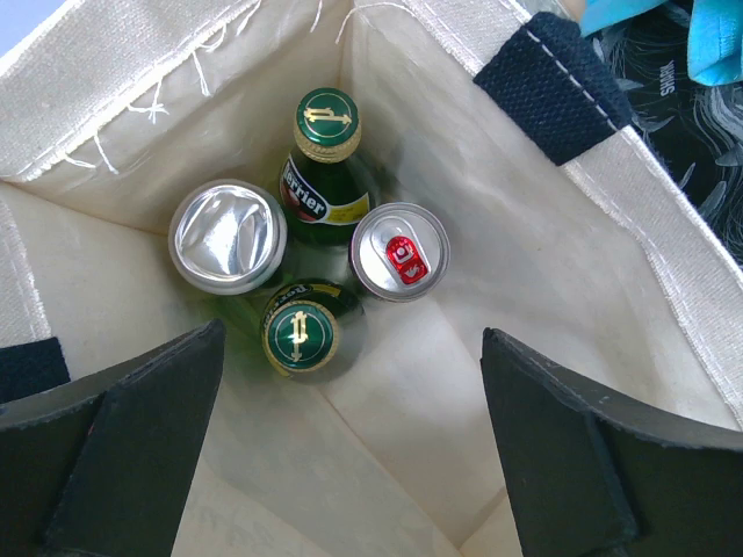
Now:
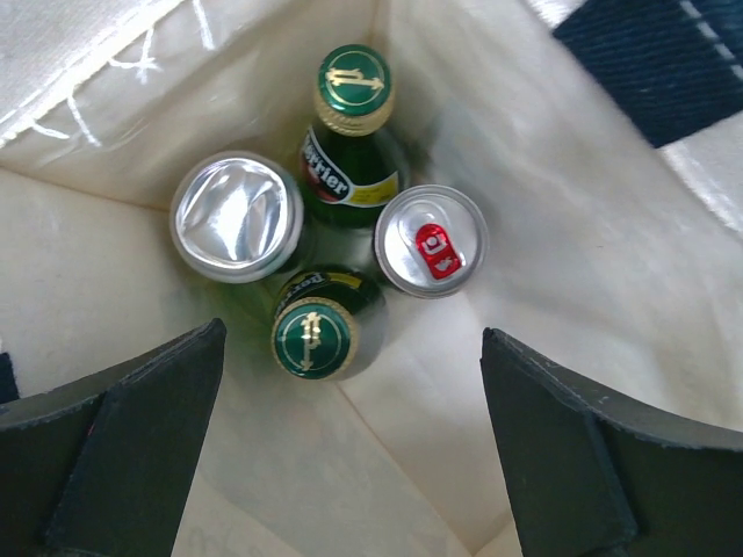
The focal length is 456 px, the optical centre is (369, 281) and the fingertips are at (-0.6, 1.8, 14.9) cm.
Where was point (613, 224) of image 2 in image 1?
[545, 229]
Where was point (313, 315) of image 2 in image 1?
[300, 314]
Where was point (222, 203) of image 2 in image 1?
[215, 224]
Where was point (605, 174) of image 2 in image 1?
[531, 188]
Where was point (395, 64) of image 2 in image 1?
[360, 102]
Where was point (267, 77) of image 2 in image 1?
[251, 115]
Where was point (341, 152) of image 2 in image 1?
[318, 177]
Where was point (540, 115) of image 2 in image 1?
[477, 142]
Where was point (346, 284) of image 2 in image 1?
[327, 293]
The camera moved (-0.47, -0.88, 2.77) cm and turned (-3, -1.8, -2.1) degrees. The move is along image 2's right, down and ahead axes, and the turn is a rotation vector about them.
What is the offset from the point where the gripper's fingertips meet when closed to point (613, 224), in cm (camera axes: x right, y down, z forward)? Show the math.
In image 1: (545, 229)
Lens distortion: small
Corrected for the turn = (545, 229) rotated by (3, 1.8, 2.1) degrees = (565, 211)
Disparity in x = 565 - 613 = -48 px
Pixels from centre = 565 - 369 = 196 px
Depth = (focal length * move right - pixels from centre * move ahead) / disparity = (456 * (-0.47) - 196 * 2.77) / (-48) = (-214.32 - 542.92) / (-48) = -757.24 / (-48) = 15.8 cm
Right of the camera = (x - centre x) * depth / focal length = (613 - 369) * 15.8 / 456 = 8.5 cm
Down from the camera = (y - centre y) * depth / focal length = (224 - 281) * 15.8 / 456 = -2.0 cm
From the fingertips = (right, down, depth) - fingertips = (8.5, -2.0, 15.8) - (-0.6, 1.8, 14.9) = (9.1, -3.8, 0.9) cm
Between the fingers? no
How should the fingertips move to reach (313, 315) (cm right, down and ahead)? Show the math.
In image 1: (300, 314)
Lens distortion: small
Corrected for the turn = (300, 314) rotated by (3, 1.8, 2.1) degrees = (314, 288)
Disparity in y = 288 - 315 = -27 px
Pixels from centre = 288 - 281 = 7 px
Depth = (focal length * move down - pixels from centre * move ahead) / disparity = (456 * (-0.88) - 7 * 2.77) / (-27) = (-401.28 - 19.39) / (-27) = -420.67 / (-27) = 15.6 cm
Right of the camera = (x - centre x) * depth / focal length = (313 - 369) * 15.6 / 456 = -1.9 cm
Down from the camera = (y - centre y) * depth / focal length = (315 - 281) * 15.6 / 456 = 1.2 cm
From the fingertips = (right, down, depth) - fingertips = (-1.9, 1.2, 15.6) - (-0.6, 1.8, 14.9) = (-1.3, -0.6, 0.7) cm
Between the fingers? maybe
